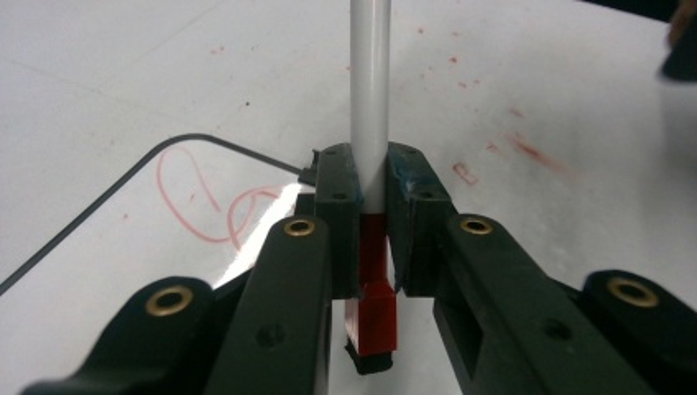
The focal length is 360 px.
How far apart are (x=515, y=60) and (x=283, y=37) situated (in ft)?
0.524

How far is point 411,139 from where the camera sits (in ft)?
0.610

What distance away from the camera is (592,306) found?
6.1 cm

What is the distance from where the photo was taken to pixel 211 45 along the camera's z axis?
0.222 metres

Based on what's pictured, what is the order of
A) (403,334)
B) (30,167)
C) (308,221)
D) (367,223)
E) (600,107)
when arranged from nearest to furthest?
(308,221) → (367,223) → (403,334) → (30,167) → (600,107)

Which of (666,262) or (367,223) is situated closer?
(367,223)

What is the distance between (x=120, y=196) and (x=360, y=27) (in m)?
0.121

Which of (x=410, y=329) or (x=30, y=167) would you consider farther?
(x=30, y=167)

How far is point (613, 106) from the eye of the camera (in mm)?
224

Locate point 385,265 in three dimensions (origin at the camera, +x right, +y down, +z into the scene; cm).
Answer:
(1.1, 1.9, 9.9)

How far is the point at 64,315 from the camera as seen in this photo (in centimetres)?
11.4

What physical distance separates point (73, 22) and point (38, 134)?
105mm

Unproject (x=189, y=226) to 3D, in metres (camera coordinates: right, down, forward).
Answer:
(-0.061, 0.011, 0.138)

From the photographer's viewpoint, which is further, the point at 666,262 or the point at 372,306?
the point at 666,262

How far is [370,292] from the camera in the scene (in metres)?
0.096

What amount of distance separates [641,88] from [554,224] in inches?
6.29

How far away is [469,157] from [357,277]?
0.123 meters

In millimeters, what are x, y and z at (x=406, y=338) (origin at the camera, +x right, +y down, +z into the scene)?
(20, 48, 120)

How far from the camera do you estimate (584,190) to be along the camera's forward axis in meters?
0.176

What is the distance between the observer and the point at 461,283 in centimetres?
6.7

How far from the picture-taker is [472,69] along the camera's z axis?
0.233 metres

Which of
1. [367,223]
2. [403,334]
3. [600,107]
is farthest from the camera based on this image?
[600,107]

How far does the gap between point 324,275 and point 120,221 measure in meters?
0.111
